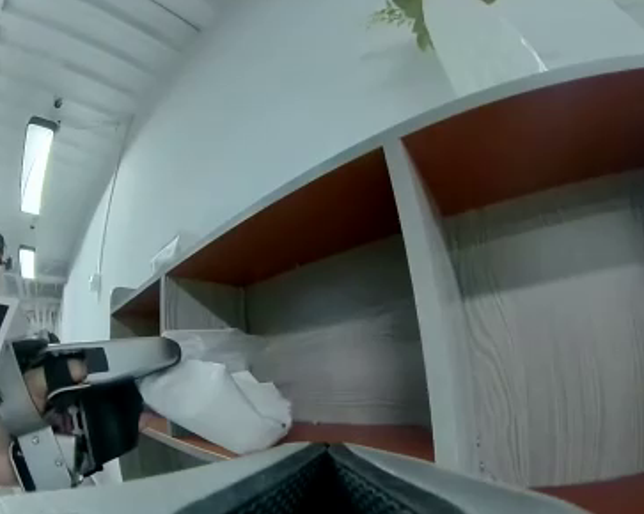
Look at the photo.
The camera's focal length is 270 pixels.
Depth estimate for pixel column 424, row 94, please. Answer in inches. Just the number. 12.4
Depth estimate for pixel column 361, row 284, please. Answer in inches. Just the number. 11.7
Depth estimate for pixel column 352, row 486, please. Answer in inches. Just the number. 2.8
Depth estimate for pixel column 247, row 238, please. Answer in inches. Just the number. 10.4
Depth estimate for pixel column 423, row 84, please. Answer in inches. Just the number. 12.6
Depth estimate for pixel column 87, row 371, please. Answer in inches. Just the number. 5.6
